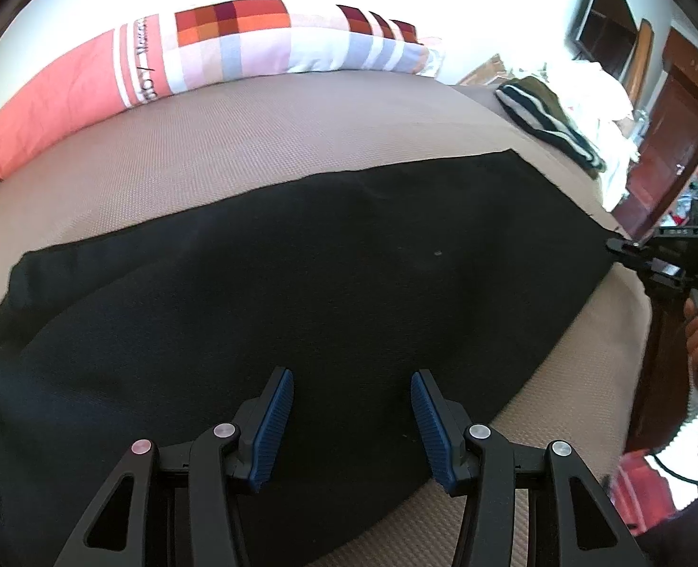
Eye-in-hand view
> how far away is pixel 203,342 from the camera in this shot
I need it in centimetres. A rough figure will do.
About 12 cm.
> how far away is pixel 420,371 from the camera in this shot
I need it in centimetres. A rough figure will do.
About 11 cm.
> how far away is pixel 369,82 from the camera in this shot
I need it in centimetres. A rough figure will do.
About 41 cm.
